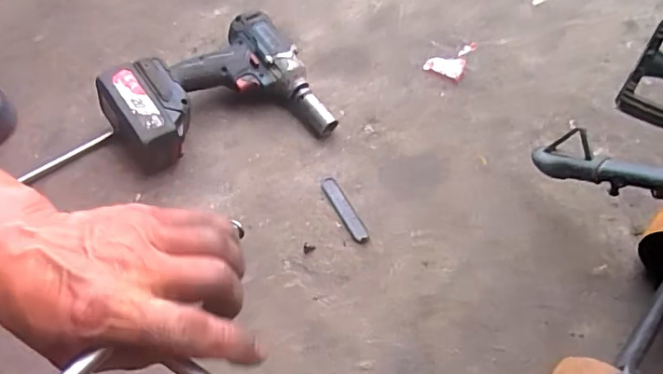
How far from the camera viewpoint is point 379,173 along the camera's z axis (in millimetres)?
647

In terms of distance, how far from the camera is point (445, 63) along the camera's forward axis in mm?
757

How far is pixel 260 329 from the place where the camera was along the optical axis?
0.531 m

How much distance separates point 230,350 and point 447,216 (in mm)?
427

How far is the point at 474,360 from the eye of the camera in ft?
1.758

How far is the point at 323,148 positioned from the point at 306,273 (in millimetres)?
172

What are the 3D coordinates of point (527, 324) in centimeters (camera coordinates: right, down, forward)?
(20.3, 14.3, 56.4)

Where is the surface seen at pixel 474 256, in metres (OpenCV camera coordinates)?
(0.159, 0.077, 0.600)

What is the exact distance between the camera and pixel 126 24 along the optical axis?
786 mm

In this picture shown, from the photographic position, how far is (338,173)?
2.104 feet

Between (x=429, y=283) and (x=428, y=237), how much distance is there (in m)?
0.056

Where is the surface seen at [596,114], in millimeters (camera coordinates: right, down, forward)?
(352, -97, 722)

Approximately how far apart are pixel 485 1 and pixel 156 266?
750 mm

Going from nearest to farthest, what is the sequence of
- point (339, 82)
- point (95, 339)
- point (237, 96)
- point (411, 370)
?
1. point (95, 339)
2. point (411, 370)
3. point (237, 96)
4. point (339, 82)

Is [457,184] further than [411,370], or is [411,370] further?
[457,184]

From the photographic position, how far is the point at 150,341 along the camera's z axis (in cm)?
23.2

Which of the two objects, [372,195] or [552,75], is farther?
[552,75]

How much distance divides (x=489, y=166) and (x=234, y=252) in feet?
1.576

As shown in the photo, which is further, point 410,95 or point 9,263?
point 410,95

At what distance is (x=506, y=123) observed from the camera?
2.320 feet

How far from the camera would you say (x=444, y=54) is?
30.42 inches

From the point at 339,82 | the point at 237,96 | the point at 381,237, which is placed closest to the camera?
the point at 381,237

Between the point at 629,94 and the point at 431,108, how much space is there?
29.1cm
